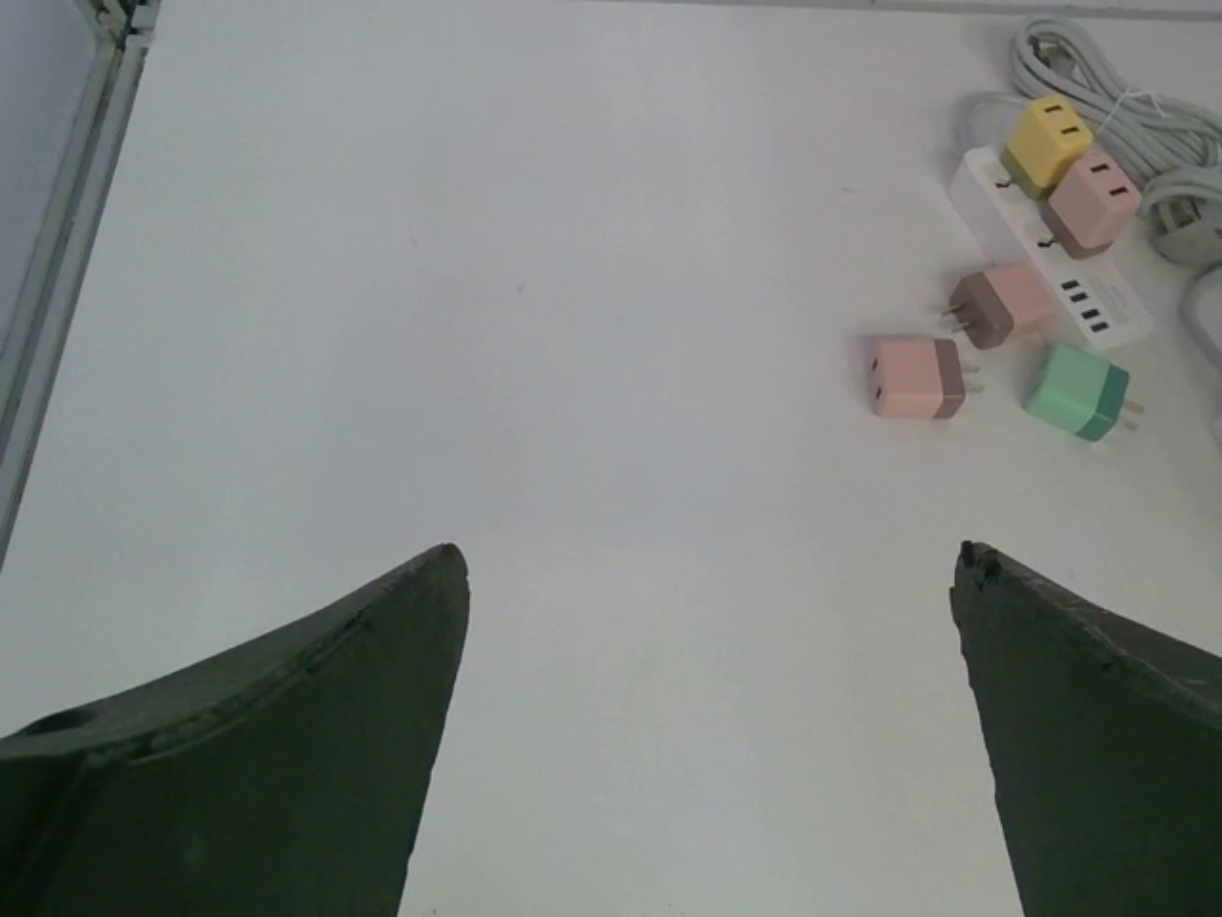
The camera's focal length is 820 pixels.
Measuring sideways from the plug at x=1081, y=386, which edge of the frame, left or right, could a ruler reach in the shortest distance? right
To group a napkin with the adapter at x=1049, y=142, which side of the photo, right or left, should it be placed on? right
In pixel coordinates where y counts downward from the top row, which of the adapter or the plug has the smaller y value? the adapter
